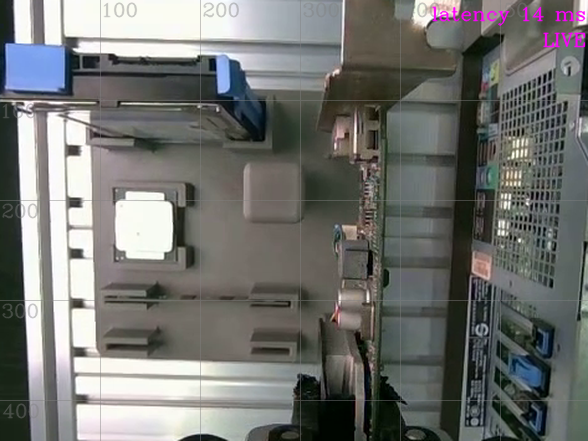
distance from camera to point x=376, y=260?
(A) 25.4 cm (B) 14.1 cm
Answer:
B
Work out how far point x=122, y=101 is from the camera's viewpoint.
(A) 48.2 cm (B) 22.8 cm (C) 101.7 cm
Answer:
B
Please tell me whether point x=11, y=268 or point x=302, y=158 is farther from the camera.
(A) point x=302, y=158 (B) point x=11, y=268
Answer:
B
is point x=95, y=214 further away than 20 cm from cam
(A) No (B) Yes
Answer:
B
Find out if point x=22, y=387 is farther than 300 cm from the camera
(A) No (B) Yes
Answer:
A
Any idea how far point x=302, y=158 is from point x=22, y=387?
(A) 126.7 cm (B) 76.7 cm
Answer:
A
